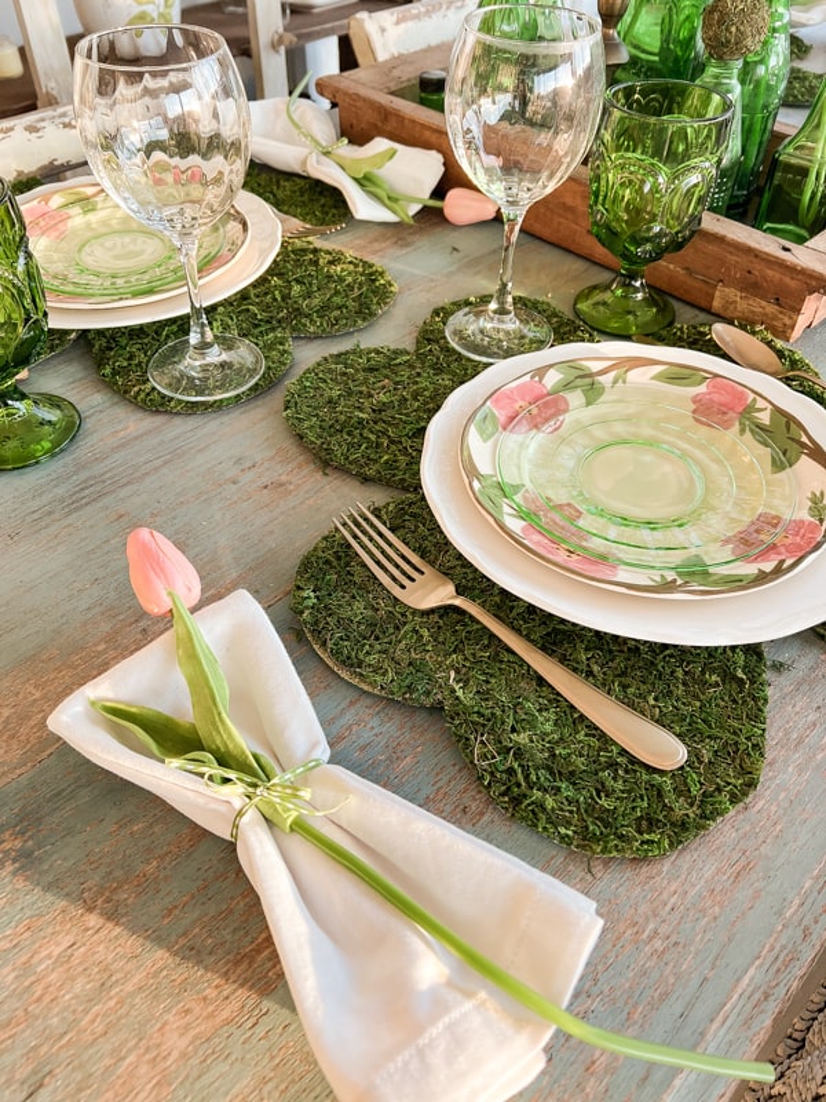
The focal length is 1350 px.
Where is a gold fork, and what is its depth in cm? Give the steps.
Pixel: (556, 675)
Opposite edges: (333, 521), (680, 763)
Size in the image = √((680 − 333)² + (763 − 521)²) = 423 px
True size ≈ 19.9 cm
Distance from the camera = focal length × true size ÷ size in the image = 1350 × 19.9 ÷ 423 = 63.5 cm
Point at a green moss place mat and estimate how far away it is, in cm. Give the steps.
Pixel: (532, 712)
Opposite edges: (296, 576), (746, 795)
Size in the image = √((746 − 296)² + (795 − 576)²) = 500 px
True size ≈ 22.3 cm
Distance from the camera = focal length × true size ÷ size in the image = 1350 × 22.3 ÷ 500 = 60.2 cm
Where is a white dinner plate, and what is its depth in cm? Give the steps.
Pixel: (181, 299)
Opposite edges: (51, 327), (280, 233)
Size in the image = √((280 − 51)² + (327 − 233)²) = 248 px
True size ≈ 15.0 cm
Distance from the camera = focal length × true size ÷ size in the image = 1350 × 15.0 ÷ 248 = 81.7 cm
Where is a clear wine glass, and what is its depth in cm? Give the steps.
Pixel: (171, 170)
Opposite edges: (143, 26), (215, 396)
Size in the image = √((215 − 143)² + (396 − 26)²) = 377 px
True size ≈ 19.9 cm
Distance from the camera = focal length × true size ÷ size in the image = 1350 × 19.9 ÷ 377 = 71.3 cm
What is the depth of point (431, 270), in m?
0.897
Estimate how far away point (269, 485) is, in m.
0.719
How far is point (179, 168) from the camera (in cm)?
72.1
